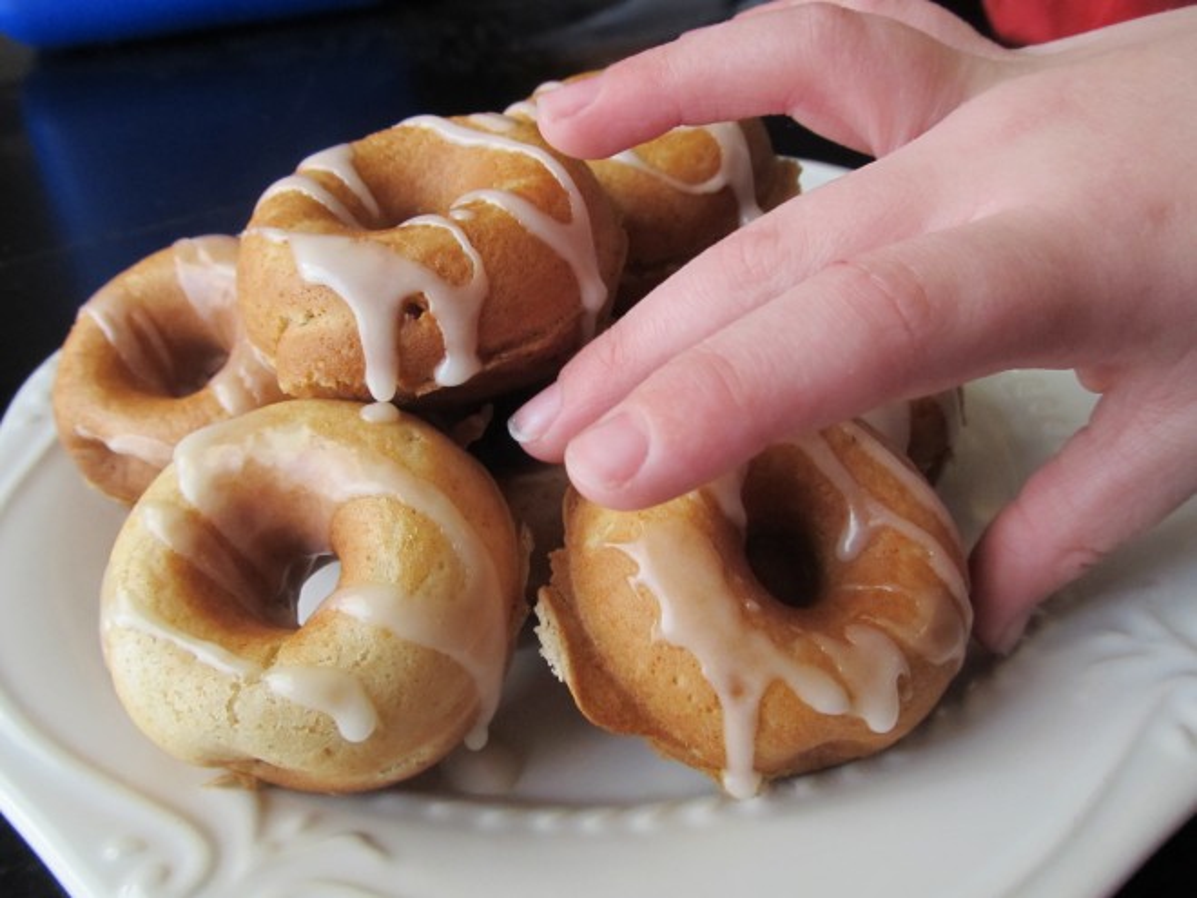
The glazed doughnut near (766,612) lies at roughly 30cm from the camera.
Side to side, the width of the glazed doughnut near (766,612) is about 7cm.
